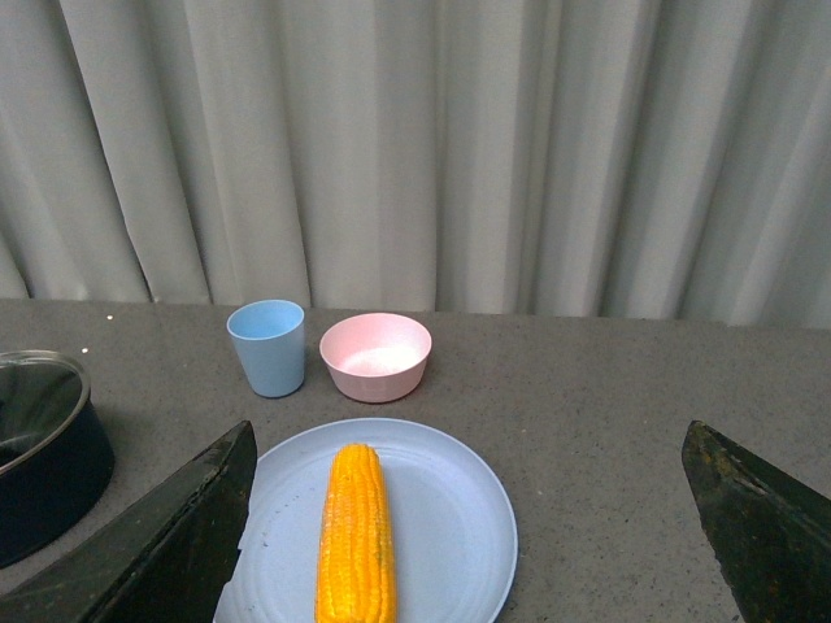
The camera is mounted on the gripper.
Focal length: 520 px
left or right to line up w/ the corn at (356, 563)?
Left.
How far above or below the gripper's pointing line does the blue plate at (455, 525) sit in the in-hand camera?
273 millimetres down.
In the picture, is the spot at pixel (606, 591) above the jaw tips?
No.
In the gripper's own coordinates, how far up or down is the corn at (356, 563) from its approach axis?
229 millimetres down.
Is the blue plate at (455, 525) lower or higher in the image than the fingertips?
Lower.
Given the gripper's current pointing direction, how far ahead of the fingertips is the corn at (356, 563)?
128 millimetres.
